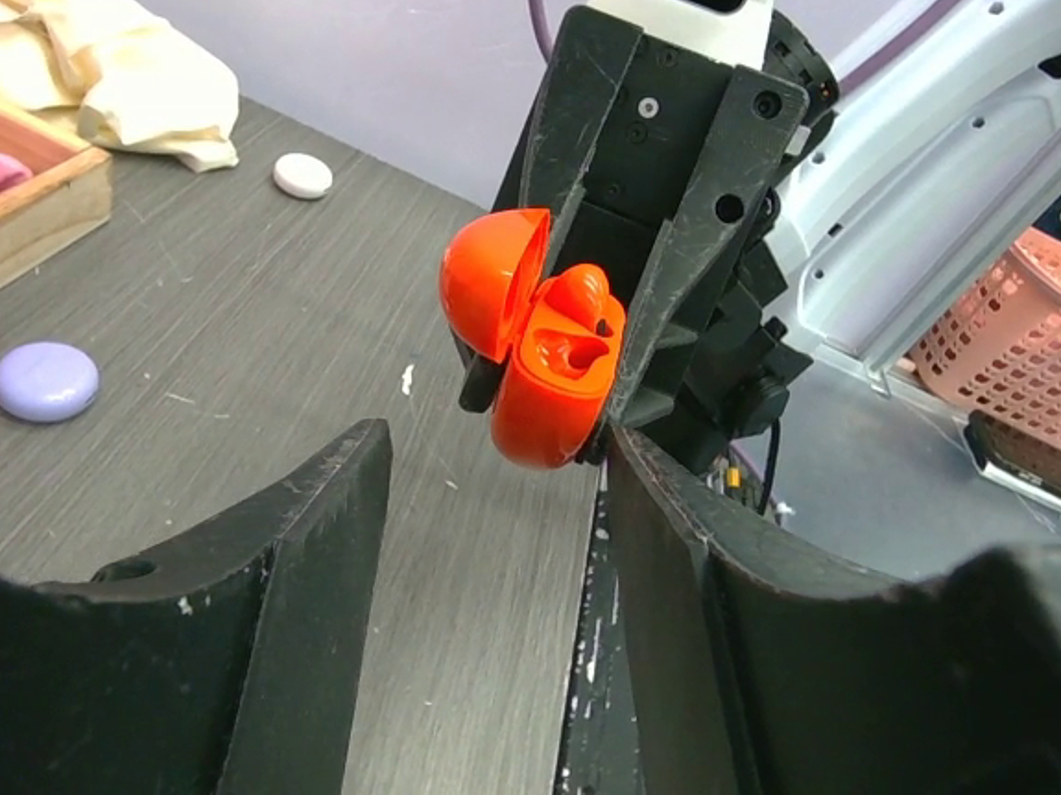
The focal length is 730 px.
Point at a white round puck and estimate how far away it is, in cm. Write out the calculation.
Position in the image: (303, 176)
Edges: (275, 163), (328, 189)
Size in pixels = sqrt((328 - 275)^2 + (189 - 163)^2) = 59 px
Physical size ≈ 4.9 cm
Distance from the camera = focal length * physical size / size in pixels = 730 * 4.9 / 59 = 60.6 cm
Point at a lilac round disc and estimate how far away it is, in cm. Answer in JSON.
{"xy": [45, 380], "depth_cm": 37.4}
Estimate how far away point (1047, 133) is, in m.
0.371
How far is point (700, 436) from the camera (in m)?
0.489
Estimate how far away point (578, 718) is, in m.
0.372
